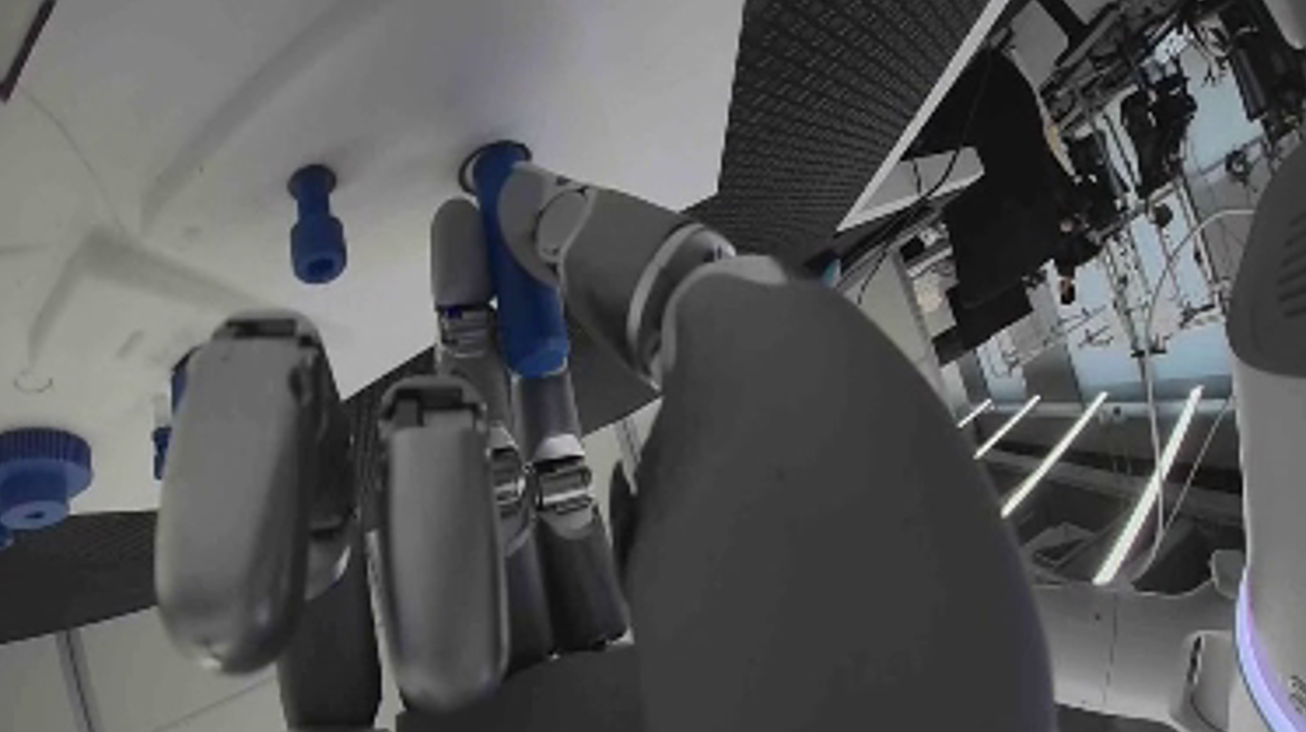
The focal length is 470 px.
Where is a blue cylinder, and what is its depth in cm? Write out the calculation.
Position in the image: (316, 239)
Edge pixels: (314, 166), (319, 281)
Apparent size = √((319 − 314)² + (281 − 166)²) = 115 px
Real size ≈ 2.2 cm
Distance = focal length × real size ÷ apparent size = 470 × 2.2 ÷ 115 = 9.0 cm
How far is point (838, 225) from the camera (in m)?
0.46
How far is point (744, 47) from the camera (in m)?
0.15
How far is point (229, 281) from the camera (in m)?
0.10
